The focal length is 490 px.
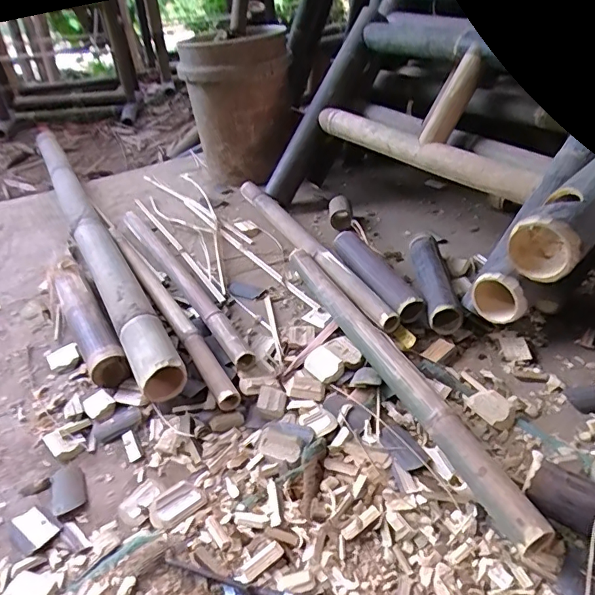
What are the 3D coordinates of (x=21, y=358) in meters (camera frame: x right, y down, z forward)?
(-0.473, 0.105, 0.841)

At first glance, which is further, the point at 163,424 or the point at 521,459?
the point at 163,424

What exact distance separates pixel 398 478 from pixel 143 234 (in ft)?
2.332

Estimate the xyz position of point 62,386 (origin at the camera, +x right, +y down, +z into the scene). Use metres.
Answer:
(-0.371, 0.141, 0.777)

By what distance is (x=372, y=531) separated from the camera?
563mm

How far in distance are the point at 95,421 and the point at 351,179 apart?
0.894m

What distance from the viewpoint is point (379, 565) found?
0.535 metres

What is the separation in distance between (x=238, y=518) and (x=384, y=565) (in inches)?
6.82

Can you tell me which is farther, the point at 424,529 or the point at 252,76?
the point at 252,76

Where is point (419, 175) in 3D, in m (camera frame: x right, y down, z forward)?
(0.317, -0.317, 1.281)

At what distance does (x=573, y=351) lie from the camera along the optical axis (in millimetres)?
768

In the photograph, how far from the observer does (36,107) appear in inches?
82.91

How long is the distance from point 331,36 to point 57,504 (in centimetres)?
166.7

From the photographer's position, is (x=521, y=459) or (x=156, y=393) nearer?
(x=521, y=459)

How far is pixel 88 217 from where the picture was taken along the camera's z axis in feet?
3.623

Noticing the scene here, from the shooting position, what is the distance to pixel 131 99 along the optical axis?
8.210ft

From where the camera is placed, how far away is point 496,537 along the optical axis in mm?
548

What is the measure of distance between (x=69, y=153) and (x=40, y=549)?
1.683 m

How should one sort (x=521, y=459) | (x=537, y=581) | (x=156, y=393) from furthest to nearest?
(x=156, y=393)
(x=521, y=459)
(x=537, y=581)

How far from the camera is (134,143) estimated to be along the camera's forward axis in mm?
2215

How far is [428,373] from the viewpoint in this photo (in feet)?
2.454

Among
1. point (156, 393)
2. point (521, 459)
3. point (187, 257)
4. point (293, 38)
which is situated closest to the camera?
point (521, 459)

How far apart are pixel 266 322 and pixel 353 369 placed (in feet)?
0.641
